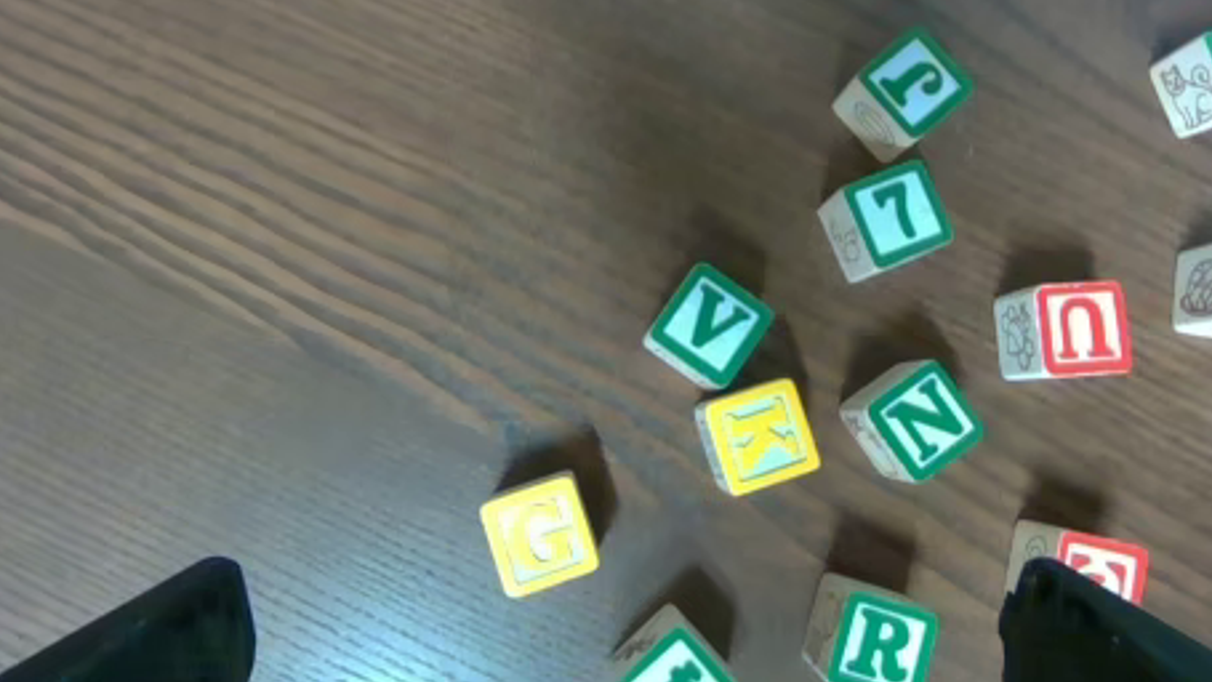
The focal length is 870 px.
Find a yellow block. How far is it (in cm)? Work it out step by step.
Pixel: (755, 427)
Edge pixels: (707, 453), (805, 420)
Size in pixels = sqrt((805 - 707)**2 + (453 - 420)**2) = 103 px
True size ~ 3.3 cm
Distance = focal length * true size / size in pixels = 870 * 3.3 / 103 = 27.9 cm
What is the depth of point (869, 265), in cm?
28.4
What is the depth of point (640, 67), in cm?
31.7
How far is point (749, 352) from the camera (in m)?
0.276
